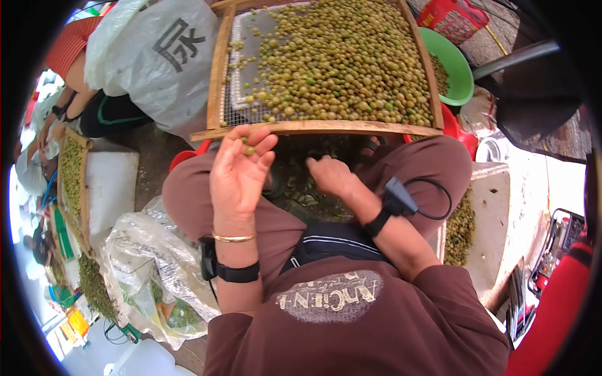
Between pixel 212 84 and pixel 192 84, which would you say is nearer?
pixel 212 84

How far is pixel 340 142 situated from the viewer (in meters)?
0.650

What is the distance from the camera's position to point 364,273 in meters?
0.233

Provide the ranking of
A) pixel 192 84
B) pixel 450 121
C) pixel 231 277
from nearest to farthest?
pixel 231 277 < pixel 192 84 < pixel 450 121

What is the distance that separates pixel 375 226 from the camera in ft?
0.982

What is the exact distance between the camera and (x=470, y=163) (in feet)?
0.847

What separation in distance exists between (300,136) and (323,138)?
0.254 feet

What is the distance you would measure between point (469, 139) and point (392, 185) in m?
0.707

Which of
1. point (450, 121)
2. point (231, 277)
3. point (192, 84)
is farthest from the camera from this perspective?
point (450, 121)

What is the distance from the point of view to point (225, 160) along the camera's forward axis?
213mm

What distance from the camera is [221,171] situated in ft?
0.698

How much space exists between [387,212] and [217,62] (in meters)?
0.497

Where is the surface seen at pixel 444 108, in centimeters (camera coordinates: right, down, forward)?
(52.7, -33.8, 53.5)

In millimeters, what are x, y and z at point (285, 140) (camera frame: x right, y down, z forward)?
(-75, -202, 661)

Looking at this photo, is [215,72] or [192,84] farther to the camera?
[192,84]

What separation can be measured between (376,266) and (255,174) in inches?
8.33

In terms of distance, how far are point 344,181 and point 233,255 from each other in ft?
0.694

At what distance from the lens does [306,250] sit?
12.81 inches

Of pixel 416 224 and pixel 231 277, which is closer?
pixel 231 277

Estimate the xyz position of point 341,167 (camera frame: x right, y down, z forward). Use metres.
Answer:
(0.066, -0.056, 0.356)

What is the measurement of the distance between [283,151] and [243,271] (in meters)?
0.490

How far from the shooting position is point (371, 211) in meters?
0.303

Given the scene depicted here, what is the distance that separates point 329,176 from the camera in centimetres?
34.0
